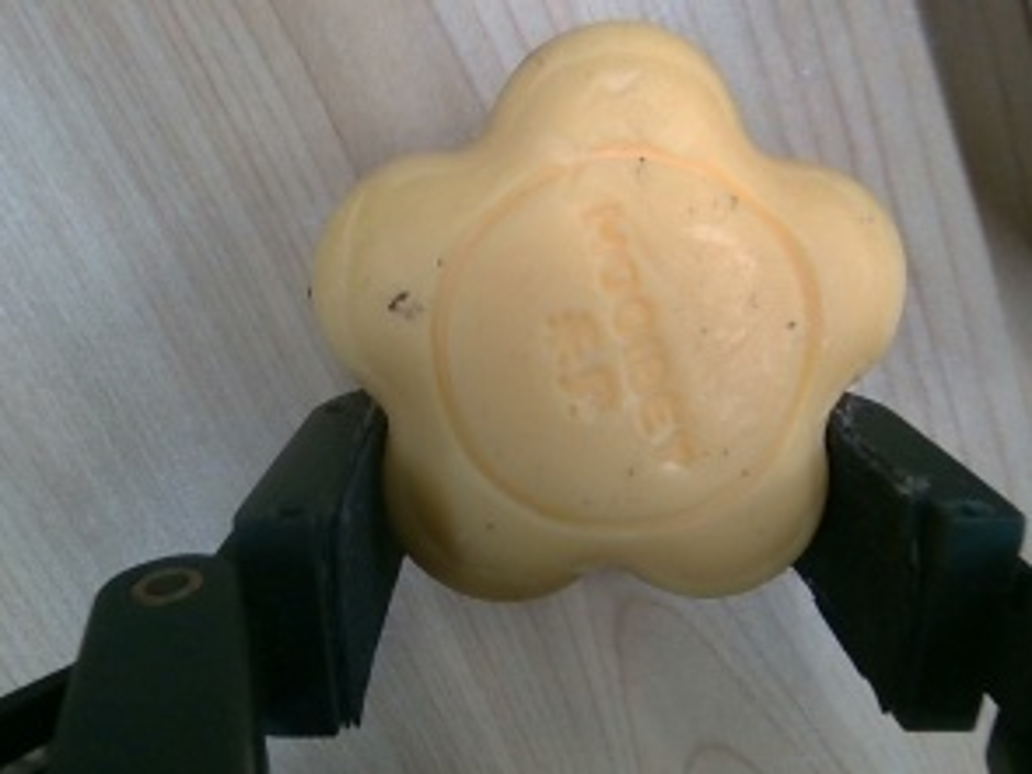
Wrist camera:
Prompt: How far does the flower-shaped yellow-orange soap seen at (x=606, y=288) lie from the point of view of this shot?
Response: 6.4 cm.

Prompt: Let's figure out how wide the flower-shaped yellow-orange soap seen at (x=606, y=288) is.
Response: 5.3 cm.

